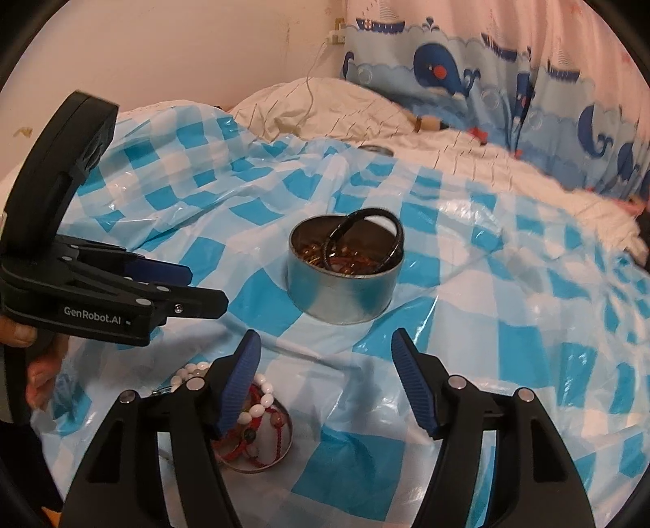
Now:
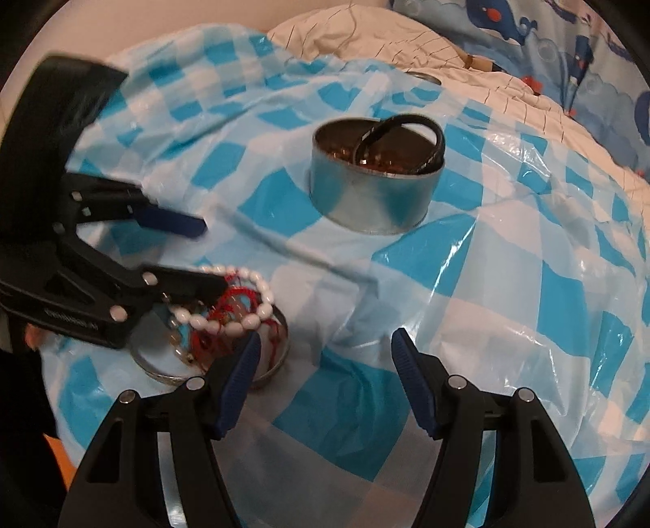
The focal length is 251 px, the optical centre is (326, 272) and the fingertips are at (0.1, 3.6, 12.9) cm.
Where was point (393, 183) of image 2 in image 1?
[362, 282]
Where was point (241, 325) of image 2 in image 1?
[249, 414]
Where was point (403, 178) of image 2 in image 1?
[370, 277]
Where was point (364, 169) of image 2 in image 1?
[336, 274]
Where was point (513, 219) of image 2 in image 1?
[469, 290]
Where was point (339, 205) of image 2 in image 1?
[316, 303]
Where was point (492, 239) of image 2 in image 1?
[451, 313]
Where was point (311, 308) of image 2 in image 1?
[305, 394]
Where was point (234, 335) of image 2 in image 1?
[244, 423]
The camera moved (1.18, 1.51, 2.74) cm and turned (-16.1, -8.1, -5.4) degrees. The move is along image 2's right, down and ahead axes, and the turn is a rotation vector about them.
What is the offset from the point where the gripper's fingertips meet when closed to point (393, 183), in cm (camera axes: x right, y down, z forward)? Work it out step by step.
Same point in image 1: (362, 282)
Lens distortion: too large to triangulate
Estimated depth ≈ 13.5 cm
Right of the camera ≈ 3.9 cm
Down from the camera ≈ -5.2 cm
Offset = (right, down, depth) − fingertips = (3.9, -5.2, 13.5) − (0.1, 3.6, 12.9) = (3.8, -8.8, 0.6) cm
Between the fingers? no
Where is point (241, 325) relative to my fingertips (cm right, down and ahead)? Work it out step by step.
Same point in image 1: (249, 414)
Lens distortion: too large to triangulate
Estimated depth ≈ 12.5 cm
Right of the camera ≈ -4.4 cm
Down from the camera ≈ 2.8 cm
Offset = (right, down, depth) − fingertips = (-4.4, 2.8, 12.5) − (0.1, 3.6, 12.9) = (-4.5, -0.8, -0.4) cm
Between the fingers? maybe
